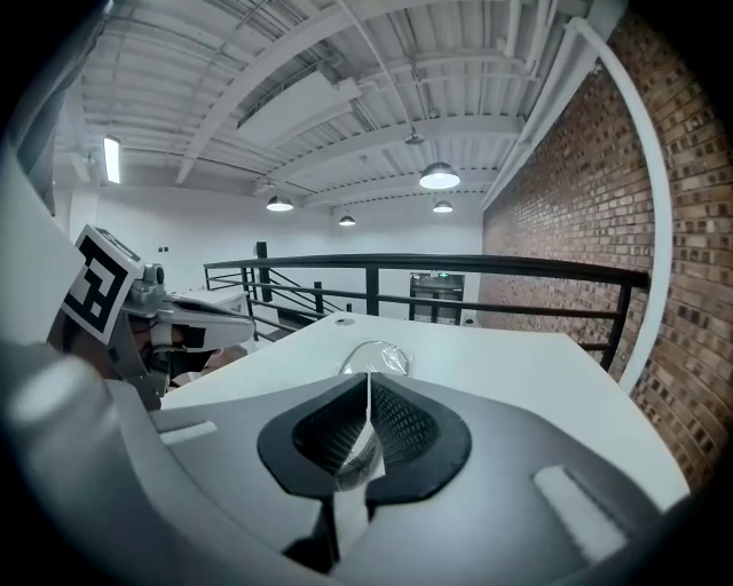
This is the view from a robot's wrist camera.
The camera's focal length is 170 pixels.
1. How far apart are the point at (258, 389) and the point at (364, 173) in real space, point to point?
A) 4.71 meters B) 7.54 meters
A
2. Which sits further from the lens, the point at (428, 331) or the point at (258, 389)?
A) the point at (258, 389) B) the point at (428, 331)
B
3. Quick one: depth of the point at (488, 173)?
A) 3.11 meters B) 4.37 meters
A
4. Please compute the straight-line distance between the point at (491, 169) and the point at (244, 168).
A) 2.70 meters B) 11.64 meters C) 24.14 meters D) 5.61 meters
D
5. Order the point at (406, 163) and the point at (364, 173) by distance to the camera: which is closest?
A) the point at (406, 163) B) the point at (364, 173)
A
